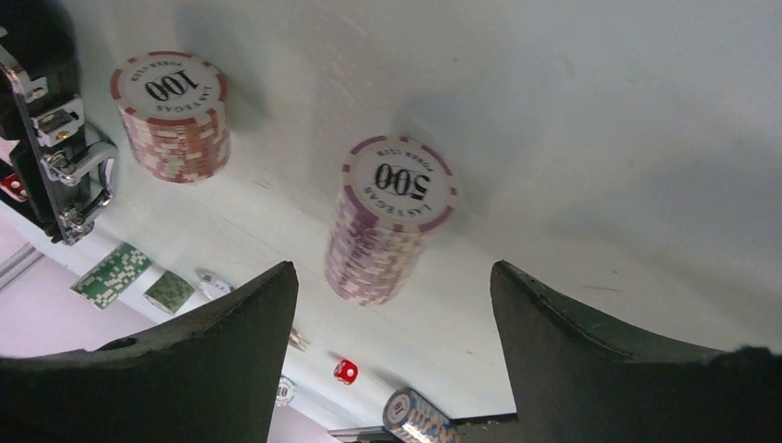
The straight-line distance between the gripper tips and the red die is 27.6 centimeters.
